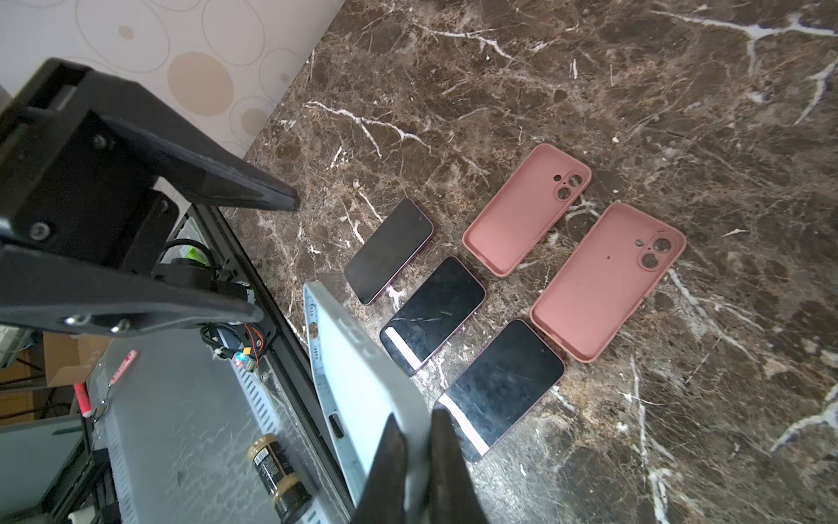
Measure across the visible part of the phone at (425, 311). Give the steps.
Physical span ~ 7.0 cm
Opposite edges: (411, 297), (451, 335)
Apparent span = sqrt((451 - 411)**2 + (335 - 297)**2) = 55 px
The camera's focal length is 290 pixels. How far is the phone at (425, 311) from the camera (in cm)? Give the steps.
Distance from the camera = focal length * physical span / apparent span = 290 * 7.0 / 55 = 36.9 cm
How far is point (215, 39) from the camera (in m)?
0.53
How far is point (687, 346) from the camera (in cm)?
26.7
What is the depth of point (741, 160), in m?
0.28
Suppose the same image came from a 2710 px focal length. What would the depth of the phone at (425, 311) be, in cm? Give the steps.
Distance from the camera = focal length * physical span / apparent span = 2710 * 7.0 / 55 = 344.9 cm
